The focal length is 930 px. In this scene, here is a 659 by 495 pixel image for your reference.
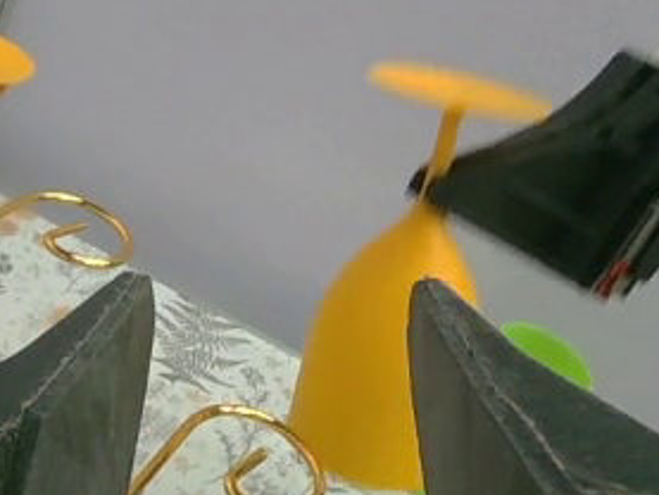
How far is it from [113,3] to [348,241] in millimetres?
328

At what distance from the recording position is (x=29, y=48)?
91.3 centimetres

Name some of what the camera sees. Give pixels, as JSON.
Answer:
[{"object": "curled hook", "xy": [241, 467]}, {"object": "held glass", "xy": [379, 358]}]

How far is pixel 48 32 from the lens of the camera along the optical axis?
90.1 centimetres

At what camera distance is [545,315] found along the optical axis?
912 millimetres

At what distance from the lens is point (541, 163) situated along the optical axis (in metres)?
0.39

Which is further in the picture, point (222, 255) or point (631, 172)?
point (222, 255)

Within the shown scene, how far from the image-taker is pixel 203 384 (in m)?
0.81

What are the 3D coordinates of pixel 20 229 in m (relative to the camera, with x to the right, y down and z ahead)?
(-0.298, -0.018, 0.879)

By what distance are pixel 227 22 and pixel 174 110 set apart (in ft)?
0.35

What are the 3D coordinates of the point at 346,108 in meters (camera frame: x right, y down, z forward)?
(0.015, -0.132, 0.870)

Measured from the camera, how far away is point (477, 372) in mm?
103

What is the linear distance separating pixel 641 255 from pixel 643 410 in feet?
1.91

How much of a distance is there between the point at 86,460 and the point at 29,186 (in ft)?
3.04

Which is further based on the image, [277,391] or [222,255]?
[222,255]

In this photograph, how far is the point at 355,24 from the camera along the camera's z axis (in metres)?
0.83

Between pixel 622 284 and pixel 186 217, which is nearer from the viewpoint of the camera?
pixel 622 284

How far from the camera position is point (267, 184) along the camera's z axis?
92.0 centimetres
